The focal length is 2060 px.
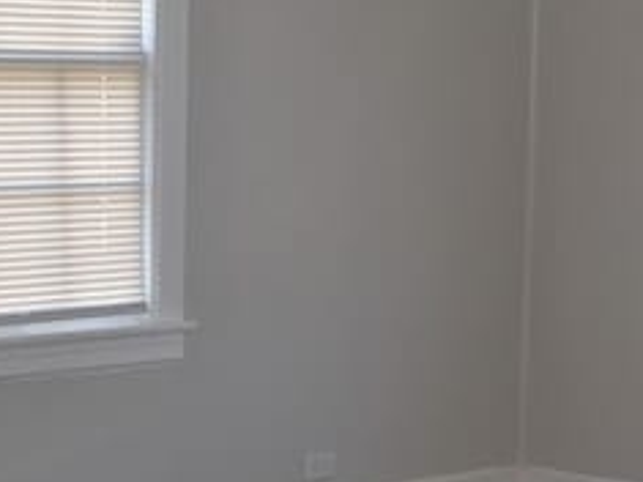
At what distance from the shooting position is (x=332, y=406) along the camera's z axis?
6.31m

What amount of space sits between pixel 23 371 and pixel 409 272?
1396 mm

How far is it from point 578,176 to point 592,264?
0.93ft

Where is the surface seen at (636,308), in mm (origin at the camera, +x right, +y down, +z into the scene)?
(992, 212, 6455)

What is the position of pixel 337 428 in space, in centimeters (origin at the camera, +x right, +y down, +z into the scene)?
(5, 57, 632)

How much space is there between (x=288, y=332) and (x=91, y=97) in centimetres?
98

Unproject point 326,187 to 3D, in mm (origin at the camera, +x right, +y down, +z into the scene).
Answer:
(17, -160, 6216)

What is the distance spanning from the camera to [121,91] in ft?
18.9

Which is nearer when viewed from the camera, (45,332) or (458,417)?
(45,332)

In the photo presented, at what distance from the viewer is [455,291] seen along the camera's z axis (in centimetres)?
657

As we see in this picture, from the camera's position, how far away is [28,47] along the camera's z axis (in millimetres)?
5560

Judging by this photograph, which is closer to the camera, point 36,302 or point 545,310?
point 36,302

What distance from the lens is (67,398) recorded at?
5.70m

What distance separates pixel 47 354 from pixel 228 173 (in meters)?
0.77

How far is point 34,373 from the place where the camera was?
18.4 ft

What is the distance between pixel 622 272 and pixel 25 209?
77.3 inches

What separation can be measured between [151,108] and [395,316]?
44.5 inches

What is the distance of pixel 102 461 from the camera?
5797 mm

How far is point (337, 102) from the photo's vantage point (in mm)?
6217

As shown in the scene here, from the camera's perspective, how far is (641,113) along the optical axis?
6.39 metres
